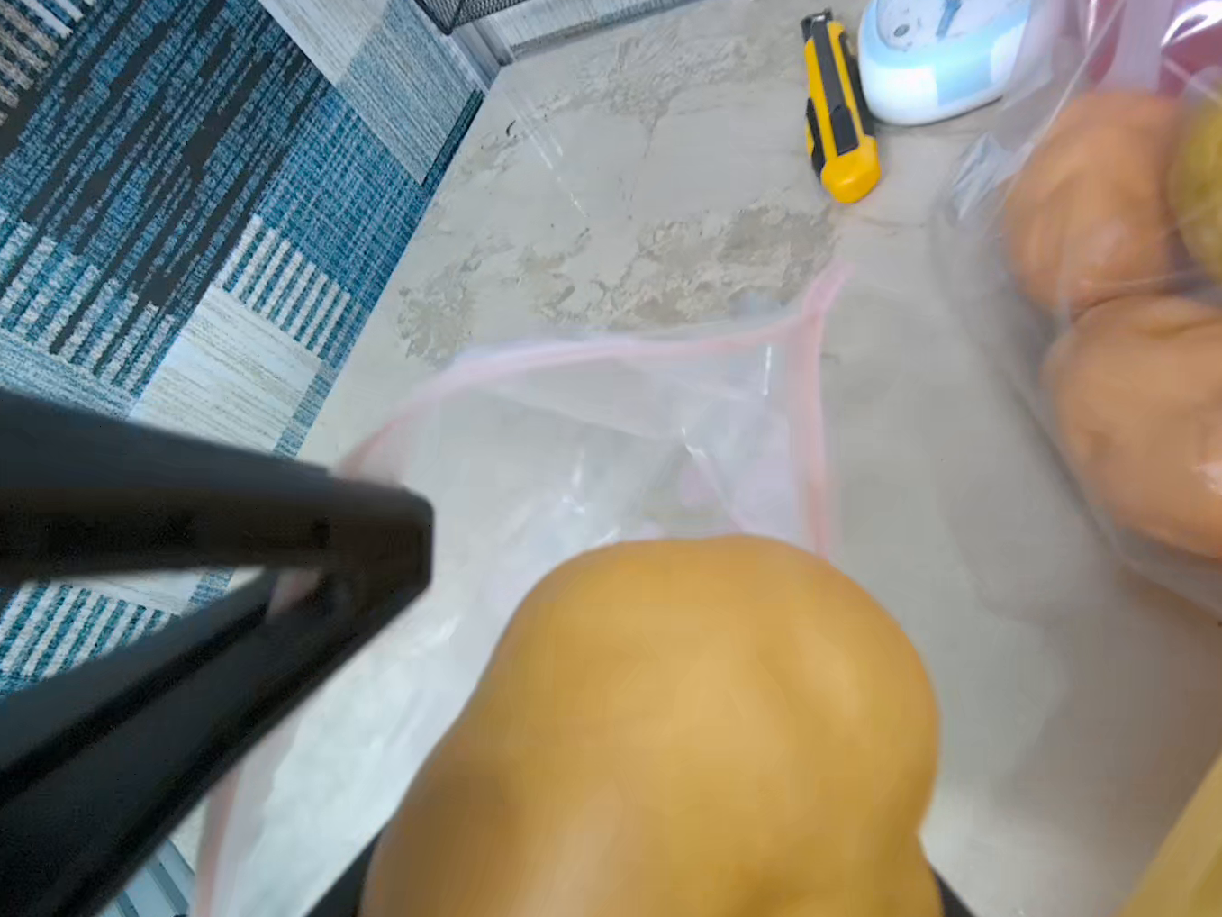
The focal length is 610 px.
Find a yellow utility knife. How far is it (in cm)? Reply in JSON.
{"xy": [837, 116], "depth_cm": 35.3}
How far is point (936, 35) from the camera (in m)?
0.322
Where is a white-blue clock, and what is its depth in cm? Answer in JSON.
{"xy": [945, 19], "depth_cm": 32.4}
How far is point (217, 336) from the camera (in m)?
0.531
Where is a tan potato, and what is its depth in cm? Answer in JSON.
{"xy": [1197, 435], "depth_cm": 17.4}
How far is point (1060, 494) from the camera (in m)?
0.239
